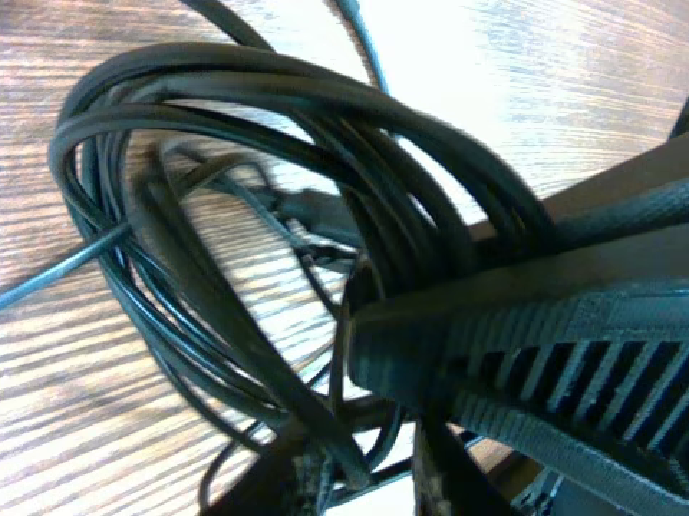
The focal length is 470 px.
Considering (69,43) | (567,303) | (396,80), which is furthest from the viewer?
(396,80)

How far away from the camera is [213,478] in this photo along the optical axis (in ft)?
0.613

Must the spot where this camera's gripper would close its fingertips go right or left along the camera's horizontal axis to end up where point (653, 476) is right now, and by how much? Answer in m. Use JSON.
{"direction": "right", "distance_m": 0.046}

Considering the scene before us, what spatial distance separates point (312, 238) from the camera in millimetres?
179

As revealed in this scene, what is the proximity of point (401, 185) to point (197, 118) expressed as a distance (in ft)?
0.111

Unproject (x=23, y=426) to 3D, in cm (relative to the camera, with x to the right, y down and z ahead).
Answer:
(-9.3, 4.9, 13.9)

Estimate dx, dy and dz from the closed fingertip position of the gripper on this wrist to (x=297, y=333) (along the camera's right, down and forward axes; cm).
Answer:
(-2.4, -0.3, 9.7)

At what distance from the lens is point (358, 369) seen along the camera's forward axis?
73 millimetres

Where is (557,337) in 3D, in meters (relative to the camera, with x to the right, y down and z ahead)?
(0.029, 0.011, 0.062)

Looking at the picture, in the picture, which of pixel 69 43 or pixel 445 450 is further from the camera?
pixel 69 43

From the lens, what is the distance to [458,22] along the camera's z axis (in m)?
0.194

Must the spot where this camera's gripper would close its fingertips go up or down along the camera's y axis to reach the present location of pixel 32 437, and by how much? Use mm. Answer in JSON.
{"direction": "down", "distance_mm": 19}

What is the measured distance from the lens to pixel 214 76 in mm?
68

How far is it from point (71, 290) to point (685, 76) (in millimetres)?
451

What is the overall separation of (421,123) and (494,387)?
43 millimetres

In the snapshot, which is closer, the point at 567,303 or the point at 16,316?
the point at 567,303

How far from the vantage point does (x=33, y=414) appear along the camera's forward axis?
0.140 metres

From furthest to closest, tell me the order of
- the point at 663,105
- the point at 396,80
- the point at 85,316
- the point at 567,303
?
the point at 663,105 → the point at 396,80 → the point at 85,316 → the point at 567,303

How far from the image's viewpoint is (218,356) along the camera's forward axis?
0.138 meters

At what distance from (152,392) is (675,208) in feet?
0.515

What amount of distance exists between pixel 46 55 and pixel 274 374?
10.0cm

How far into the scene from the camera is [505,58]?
0.219 meters

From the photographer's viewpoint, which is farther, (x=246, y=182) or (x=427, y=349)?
(x=246, y=182)

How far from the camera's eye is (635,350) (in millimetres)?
65

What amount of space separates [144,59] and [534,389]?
3.24 inches

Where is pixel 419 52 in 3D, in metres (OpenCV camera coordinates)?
(0.031, -0.083, 0.186)

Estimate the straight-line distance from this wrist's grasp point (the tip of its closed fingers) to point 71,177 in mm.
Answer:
87
